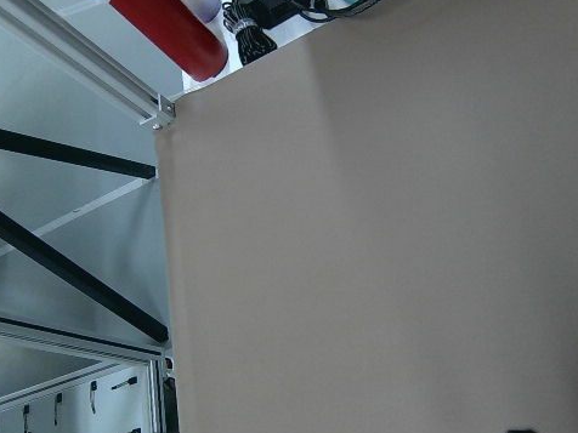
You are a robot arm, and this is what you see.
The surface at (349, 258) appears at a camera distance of 51.7 cm.
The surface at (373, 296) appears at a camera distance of 49.1 cm.
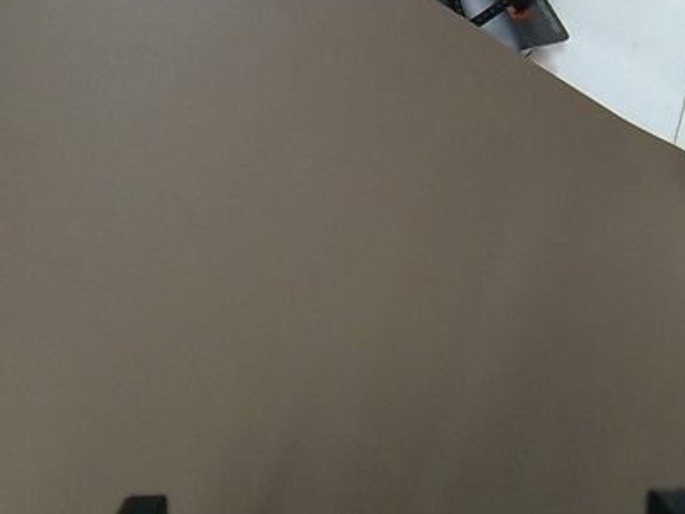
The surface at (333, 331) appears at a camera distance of 29.3 cm.
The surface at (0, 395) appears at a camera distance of 24.6 cm.
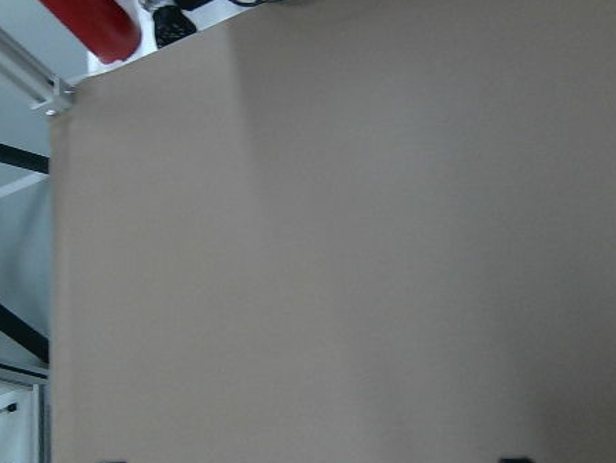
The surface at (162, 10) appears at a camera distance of 71.9 cm.
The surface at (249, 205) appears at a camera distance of 54.5 cm.
